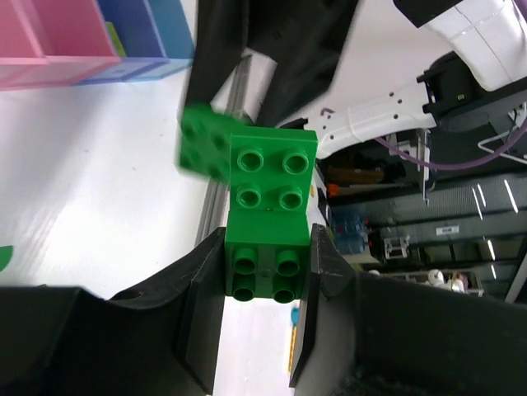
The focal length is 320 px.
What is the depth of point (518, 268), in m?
4.311
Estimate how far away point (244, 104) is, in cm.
67.5
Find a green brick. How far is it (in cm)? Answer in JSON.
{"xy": [266, 242], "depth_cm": 11.7}
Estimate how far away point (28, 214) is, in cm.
27.0
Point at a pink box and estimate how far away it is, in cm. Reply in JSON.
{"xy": [68, 28], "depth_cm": 29.5}
